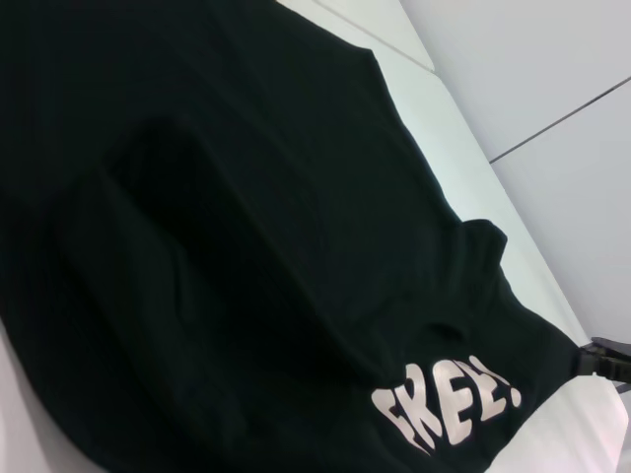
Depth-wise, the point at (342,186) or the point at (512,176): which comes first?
point at (342,186)
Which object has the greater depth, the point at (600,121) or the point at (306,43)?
point at (600,121)
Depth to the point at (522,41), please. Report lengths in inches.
36.4
